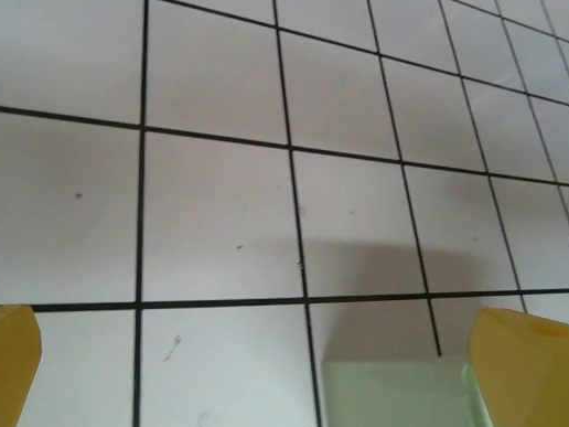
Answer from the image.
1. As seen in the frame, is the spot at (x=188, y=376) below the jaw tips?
Yes.
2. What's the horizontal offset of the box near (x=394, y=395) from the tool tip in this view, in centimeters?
Right: 6.9 centimetres.
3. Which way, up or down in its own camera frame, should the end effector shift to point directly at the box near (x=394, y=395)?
Down.
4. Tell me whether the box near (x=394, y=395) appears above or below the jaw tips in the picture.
Below.
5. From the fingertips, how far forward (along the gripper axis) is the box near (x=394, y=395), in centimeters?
Approximately 7.1 centimetres.
